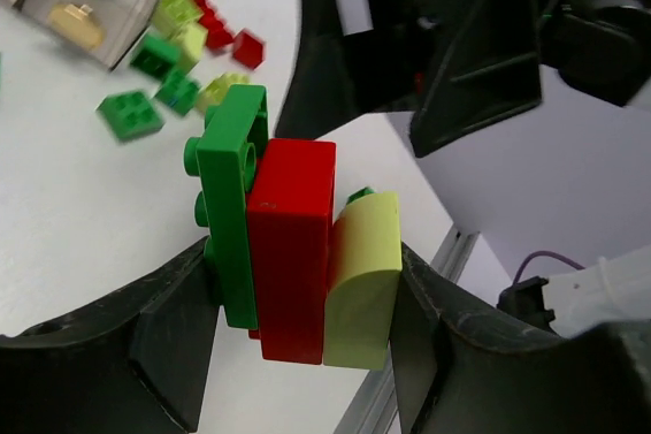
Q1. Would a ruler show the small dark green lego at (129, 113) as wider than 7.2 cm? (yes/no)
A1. No.

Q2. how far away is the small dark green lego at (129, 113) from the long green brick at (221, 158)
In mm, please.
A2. Roughly 300 mm in a straight line.

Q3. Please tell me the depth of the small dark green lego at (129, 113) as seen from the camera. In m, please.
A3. Maybe 0.36 m.

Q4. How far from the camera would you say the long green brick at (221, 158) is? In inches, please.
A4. Roughly 4 in.

